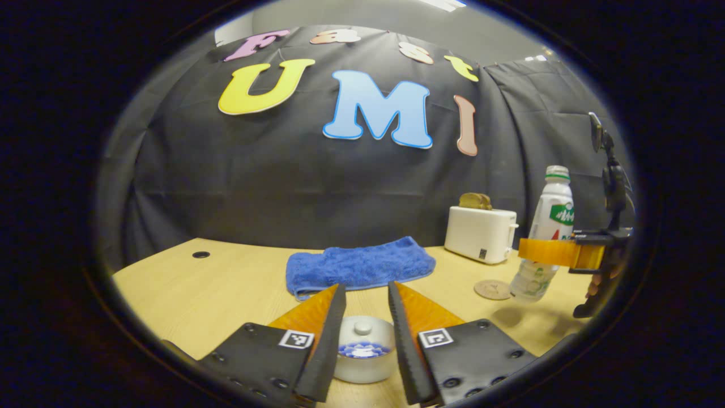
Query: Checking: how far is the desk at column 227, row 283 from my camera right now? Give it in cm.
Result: Approximately 25.7 centimeters.
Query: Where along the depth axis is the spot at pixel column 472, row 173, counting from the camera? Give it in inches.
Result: Approximately 24.9 inches.
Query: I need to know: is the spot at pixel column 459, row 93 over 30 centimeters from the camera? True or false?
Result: True.
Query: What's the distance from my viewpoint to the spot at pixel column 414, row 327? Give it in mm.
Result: Approximately 71 millimeters.
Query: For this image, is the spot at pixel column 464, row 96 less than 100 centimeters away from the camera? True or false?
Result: True.
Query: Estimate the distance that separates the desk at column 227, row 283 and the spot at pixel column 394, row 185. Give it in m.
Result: Approximately 0.538 meters.
